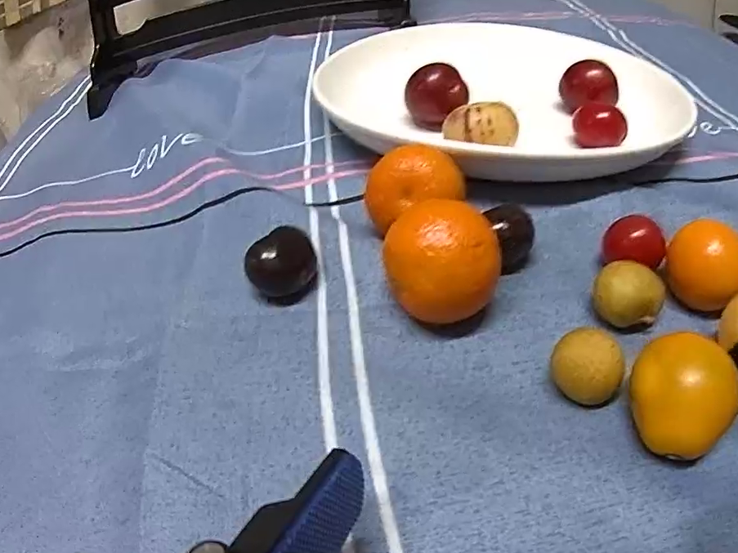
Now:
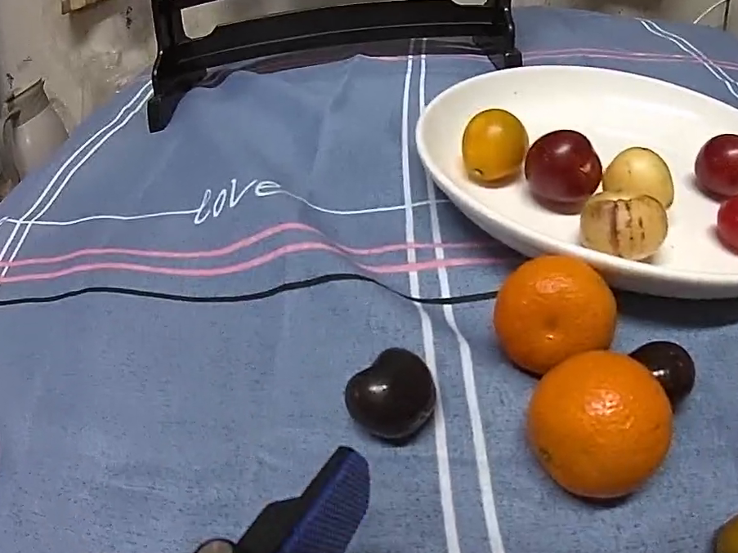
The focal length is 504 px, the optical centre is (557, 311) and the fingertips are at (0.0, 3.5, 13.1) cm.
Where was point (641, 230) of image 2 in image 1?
[491, 127]
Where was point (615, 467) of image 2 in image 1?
[445, 278]
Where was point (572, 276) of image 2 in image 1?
[422, 153]
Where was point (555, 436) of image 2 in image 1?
[397, 259]
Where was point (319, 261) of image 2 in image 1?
[231, 182]
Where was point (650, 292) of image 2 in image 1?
[501, 177]
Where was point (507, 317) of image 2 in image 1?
[373, 193]
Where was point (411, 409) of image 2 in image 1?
[295, 268]
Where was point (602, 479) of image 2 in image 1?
[438, 292]
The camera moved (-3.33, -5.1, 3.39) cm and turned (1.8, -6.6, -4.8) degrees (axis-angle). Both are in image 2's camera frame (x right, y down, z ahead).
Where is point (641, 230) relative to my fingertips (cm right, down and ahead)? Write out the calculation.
In image 1: (491, 127)
Lens distortion: too large to triangulate
Depth: about 20.8 cm
Right of the camera = (x - centre x) * depth / focal length = (641 - 557) * 20.8 / 504 = 3.5 cm
Down from the camera = (y - centre y) * depth / focal length = (230 - 311) * 20.8 / 504 = -3.3 cm
Offset = (right, down, depth) - fingertips = (3.5, -3.3, 20.8) - (0.0, 3.5, 13.1) = (3.5, -6.8, 7.7) cm
Would the fingertips close on that exact spot? no
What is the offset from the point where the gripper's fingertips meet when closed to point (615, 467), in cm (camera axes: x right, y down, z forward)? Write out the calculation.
In image 1: (445, 278)
Lens distortion: small
Corrected for the turn = (445, 278) rotated by (-1.8, 6.6, 4.8) degrees = (507, 288)
Parallax in y = 288 - 467 = -179 px
Pixels from centre = 288 - 311 = -23 px
Depth = (focal length * move down - pixels from centre * move ahead) / parallax = (504 * (-5.1) - (-23) * 3.39) / (-179) = (-2570.4 - (-77.97)) / (-179) = -2492.43 / (-179) = 13.9 cm
Right of the camera: about 1.7 cm
Down from the camera: about 4.5 cm
Offset = (right, down, depth) - fingertips = (1.7, 4.5, 13.9) - (0.0, 3.5, 13.1) = (1.7, 1.0, 0.8) cm
Would the fingertips close on that exact spot? maybe
